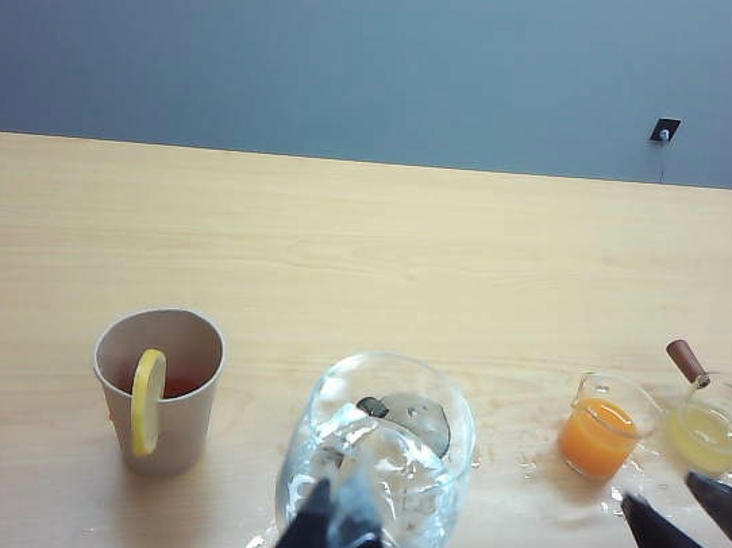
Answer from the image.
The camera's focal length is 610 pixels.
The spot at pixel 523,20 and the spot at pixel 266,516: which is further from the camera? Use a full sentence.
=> As for the spot at pixel 523,20 and the spot at pixel 266,516, the farther away is the spot at pixel 523,20.
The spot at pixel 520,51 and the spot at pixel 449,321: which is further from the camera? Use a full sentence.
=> As for the spot at pixel 520,51 and the spot at pixel 449,321, the farther away is the spot at pixel 520,51.
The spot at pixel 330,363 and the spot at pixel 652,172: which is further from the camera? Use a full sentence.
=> As for the spot at pixel 330,363 and the spot at pixel 652,172, the farther away is the spot at pixel 652,172.
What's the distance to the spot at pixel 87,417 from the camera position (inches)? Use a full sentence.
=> The camera is separated from the spot at pixel 87,417 by 17.3 in.
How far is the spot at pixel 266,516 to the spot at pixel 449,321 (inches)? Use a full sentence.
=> Measured point to point, the spot at pixel 266,516 and the spot at pixel 449,321 are 9.8 in apart.
